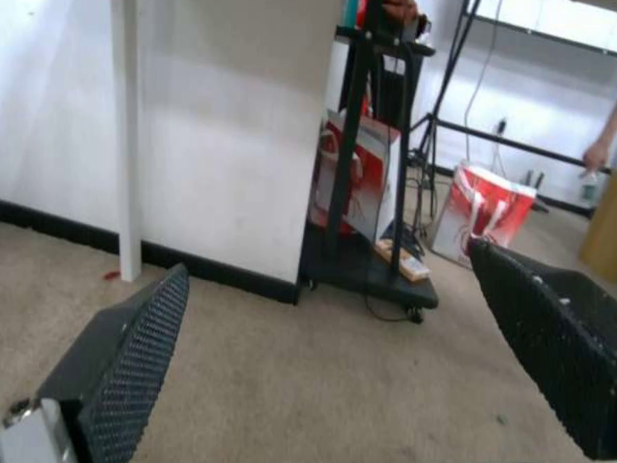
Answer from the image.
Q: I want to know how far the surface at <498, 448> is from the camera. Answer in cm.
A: approx. 71.5 centimetres
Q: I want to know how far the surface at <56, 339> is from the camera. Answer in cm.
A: approx. 66.0 centimetres
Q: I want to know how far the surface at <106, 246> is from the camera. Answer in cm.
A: approx. 91.4 centimetres
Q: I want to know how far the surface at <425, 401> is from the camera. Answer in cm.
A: approx. 77.1 centimetres
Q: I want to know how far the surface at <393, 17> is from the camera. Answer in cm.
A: approx. 86.8 centimetres
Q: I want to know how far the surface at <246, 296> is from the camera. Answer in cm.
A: approx. 91.2 centimetres
